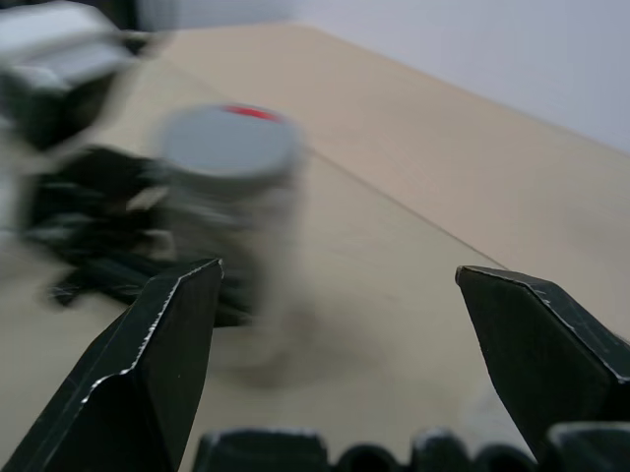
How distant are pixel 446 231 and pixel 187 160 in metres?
0.291

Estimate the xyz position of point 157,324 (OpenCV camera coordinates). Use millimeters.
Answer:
(-25, 15, 64)

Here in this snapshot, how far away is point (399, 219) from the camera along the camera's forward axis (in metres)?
0.365

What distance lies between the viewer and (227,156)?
127mm

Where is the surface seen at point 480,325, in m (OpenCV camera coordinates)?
(0.041, 0.022, 0.091)

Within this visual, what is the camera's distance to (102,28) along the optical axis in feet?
0.481

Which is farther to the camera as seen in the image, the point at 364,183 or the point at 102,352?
the point at 364,183

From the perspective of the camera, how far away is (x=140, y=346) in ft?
0.197

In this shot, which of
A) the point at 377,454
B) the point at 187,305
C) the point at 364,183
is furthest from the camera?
the point at 364,183

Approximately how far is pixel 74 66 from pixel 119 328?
0.375 feet

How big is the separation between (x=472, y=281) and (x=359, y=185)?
0.312m

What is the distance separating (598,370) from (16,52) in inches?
6.87

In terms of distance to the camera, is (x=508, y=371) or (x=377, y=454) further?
(x=508, y=371)

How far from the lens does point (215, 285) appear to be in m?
0.096

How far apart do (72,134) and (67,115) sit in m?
0.011

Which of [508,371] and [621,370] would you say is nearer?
[621,370]

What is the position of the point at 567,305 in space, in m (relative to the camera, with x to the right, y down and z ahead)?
(0.047, 0.013, 0.069)

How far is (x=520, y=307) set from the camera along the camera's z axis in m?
0.075

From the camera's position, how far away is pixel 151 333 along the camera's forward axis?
62mm

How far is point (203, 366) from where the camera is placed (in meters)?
0.084

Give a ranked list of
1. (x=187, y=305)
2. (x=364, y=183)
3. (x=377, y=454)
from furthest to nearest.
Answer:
(x=364, y=183), (x=187, y=305), (x=377, y=454)

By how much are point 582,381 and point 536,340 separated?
0.034ft

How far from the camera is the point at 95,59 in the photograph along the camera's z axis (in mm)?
140
